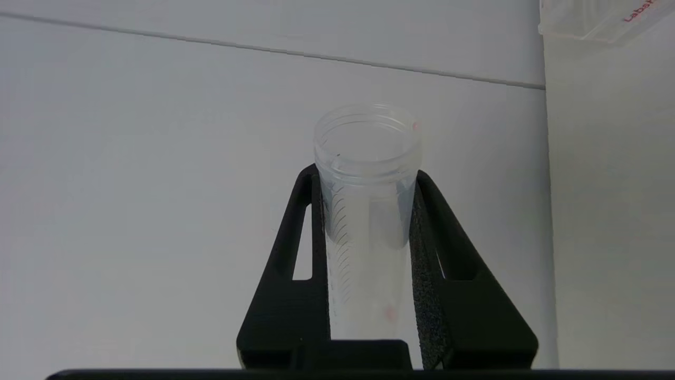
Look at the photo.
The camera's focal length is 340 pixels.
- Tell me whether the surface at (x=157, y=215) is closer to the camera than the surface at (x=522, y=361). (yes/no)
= no
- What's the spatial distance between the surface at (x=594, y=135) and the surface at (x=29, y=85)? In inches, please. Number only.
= 22.7
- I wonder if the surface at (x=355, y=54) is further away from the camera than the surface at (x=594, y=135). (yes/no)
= yes
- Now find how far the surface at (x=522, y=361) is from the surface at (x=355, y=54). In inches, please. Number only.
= 14.4
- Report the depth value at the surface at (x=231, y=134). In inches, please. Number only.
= 14.2
